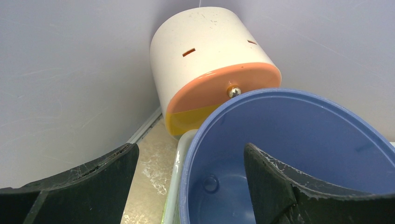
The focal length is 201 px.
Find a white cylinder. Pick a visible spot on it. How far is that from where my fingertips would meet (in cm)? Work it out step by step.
Where the fingertips would meet: at (190, 146), depth: about 14.8 cm
White cylinder: at (209, 61), depth: about 30.3 cm
Forward = object depth - fingertip depth = 30.3 - 14.8 = 15.5 cm
Right of the fingertips: about 2.2 cm
Down from the fingertips: about -10.4 cm
Straight-line distance = sqrt(forward^2 + right^2 + down^2) = sqrt(15.5^2 + 2.2^2 + (-10.4)^2) = 18.8 cm
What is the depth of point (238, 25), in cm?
36.9
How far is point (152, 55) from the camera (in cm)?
40.6
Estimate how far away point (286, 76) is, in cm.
47.8
